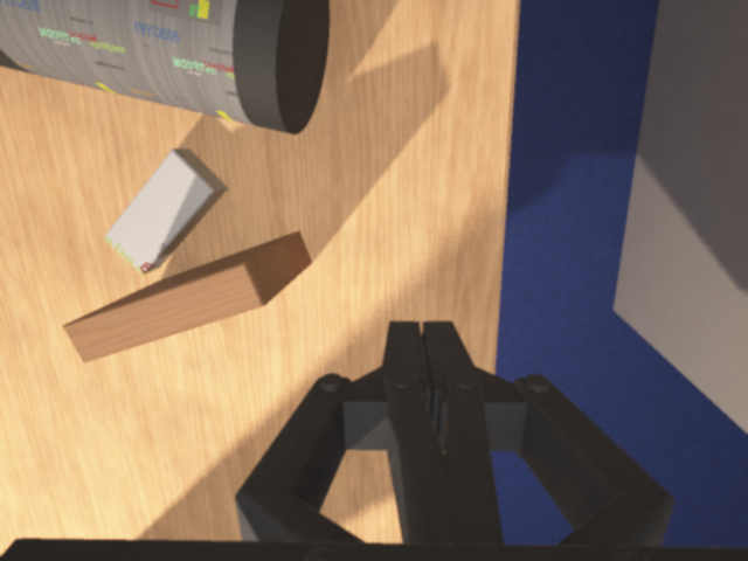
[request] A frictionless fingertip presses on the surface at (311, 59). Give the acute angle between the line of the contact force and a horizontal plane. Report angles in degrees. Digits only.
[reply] 0
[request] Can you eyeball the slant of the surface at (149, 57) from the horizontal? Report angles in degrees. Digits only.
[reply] 30
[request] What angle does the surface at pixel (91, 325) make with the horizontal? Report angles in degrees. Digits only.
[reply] 1
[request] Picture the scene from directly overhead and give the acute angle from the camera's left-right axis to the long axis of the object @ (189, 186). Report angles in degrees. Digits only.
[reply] 44
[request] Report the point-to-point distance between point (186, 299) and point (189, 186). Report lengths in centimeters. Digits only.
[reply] 7
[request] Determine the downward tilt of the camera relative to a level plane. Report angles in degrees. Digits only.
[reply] 71
